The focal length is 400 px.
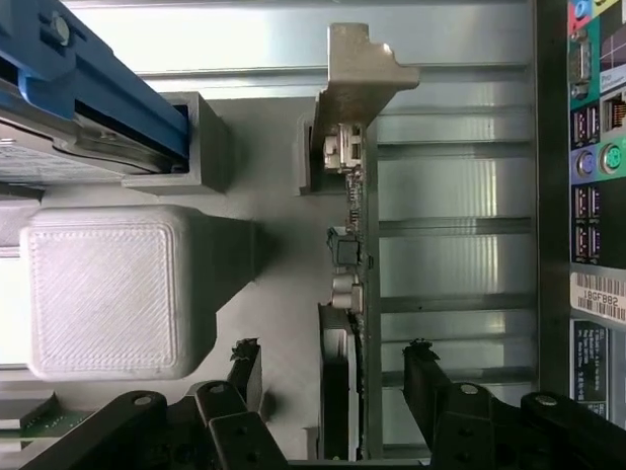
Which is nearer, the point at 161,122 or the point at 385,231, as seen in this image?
the point at 161,122

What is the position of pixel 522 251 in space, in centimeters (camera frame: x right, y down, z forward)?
(10.8, 0.9, 20.6)

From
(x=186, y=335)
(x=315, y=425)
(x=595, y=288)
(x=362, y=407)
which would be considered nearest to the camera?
(x=186, y=335)

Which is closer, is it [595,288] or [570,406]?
[570,406]

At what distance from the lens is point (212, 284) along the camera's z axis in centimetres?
7.6

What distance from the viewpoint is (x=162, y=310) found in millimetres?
62

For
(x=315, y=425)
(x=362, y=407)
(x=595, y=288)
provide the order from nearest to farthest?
1. (x=362, y=407)
2. (x=595, y=288)
3. (x=315, y=425)

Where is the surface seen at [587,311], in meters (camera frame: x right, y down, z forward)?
(0.125, 0.035, 0.181)

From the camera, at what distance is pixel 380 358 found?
20.8cm

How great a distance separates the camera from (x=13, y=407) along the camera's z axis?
0.622 feet

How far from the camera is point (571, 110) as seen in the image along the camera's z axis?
18.6cm

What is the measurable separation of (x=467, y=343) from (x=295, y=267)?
0.099 m

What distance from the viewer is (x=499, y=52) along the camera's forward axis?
20.3cm

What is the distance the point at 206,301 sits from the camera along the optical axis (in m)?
0.071

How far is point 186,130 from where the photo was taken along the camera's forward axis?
16.0 cm

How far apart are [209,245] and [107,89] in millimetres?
56

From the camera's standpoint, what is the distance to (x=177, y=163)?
0.162 meters

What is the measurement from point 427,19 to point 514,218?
0.365 feet

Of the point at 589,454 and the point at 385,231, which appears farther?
the point at 385,231

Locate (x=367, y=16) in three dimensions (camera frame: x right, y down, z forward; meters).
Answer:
(0.028, -0.112, 0.204)

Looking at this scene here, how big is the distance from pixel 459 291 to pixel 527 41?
0.429 feet

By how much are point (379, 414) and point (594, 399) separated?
0.343ft

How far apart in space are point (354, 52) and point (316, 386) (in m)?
0.169
